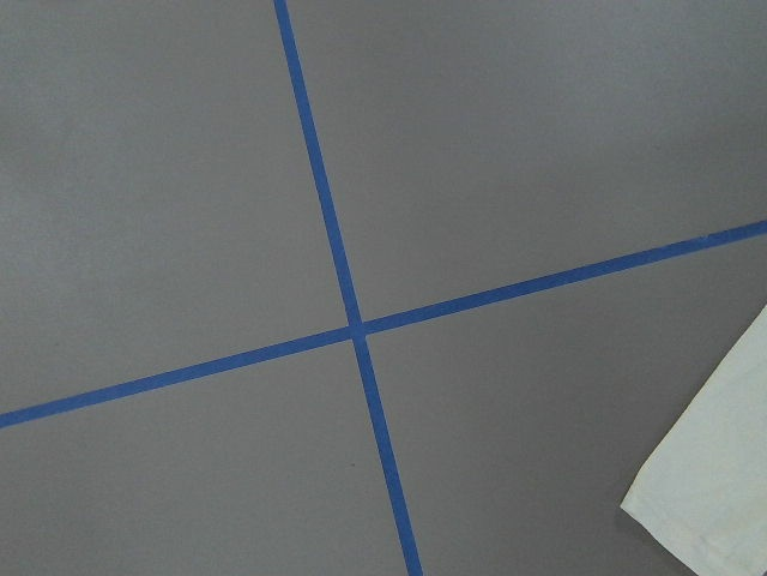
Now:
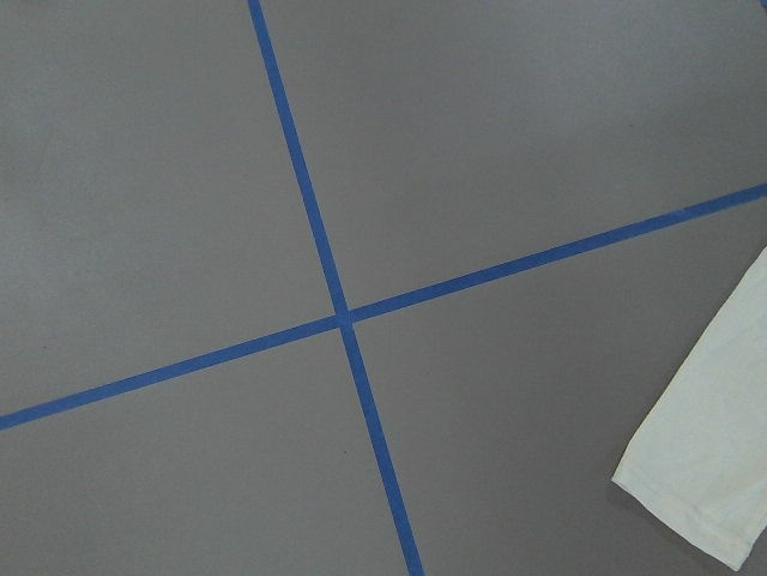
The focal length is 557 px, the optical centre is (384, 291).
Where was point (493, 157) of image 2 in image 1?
[515, 173]
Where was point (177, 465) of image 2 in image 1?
[185, 469]
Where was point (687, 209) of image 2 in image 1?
[711, 235]
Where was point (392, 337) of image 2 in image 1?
[405, 351]
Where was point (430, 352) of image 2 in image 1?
[443, 368]
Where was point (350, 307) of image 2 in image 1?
[364, 319]
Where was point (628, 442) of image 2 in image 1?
[639, 469]
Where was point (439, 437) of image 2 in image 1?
[448, 455]
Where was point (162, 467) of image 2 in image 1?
[169, 471]
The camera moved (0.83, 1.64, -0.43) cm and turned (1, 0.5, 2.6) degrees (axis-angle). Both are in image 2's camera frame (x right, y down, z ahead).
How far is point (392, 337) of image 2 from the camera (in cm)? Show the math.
Same point in image 1: (405, 351)
Lens distortion: small
Corrected for the turn = (405, 351) rotated by (-1, -0.5, -2.6) degrees = (403, 360)
Shift in y = 360 − 337 = 23 px
Pixels from centre = 360 − 291 = 69 px
Depth = (focal length × move down − pixels from centre × move ahead) ÷ shift = (557 × 1.64 − 69 × (-0.43)) ÷ 23 = (913.48 − (-29.67)) ÷ 23 = 943.15 ÷ 23 = 41.0 cm
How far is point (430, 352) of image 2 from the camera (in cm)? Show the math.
Same point in image 1: (443, 368)
Lens distortion: small
Corrected for the turn = (443, 368) rotated by (-1, -0.5, -2.6) degrees = (442, 375)
Shift in y = 375 − 352 = 23 px
Pixels from centre = 375 − 291 = 84 px
Depth = (focal length × move down − pixels from centre × move ahead) ÷ shift = (557 × 1.64 − 84 × (-0.43)) ÷ 23 = (913.48 − (-36.12)) ÷ 23 = 949.6 ÷ 23 = 41.3 cm
